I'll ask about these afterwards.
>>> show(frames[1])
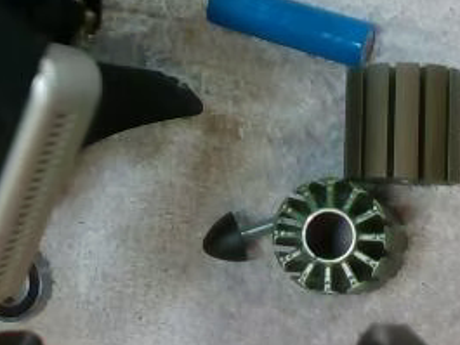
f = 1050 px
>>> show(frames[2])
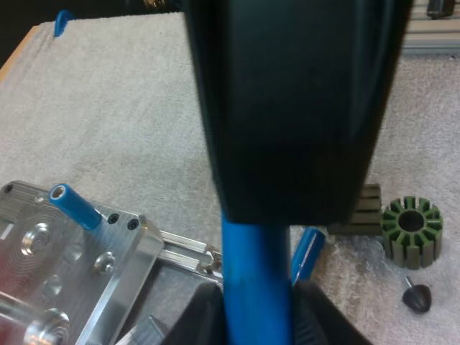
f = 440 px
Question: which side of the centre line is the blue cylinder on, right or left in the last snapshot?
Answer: left

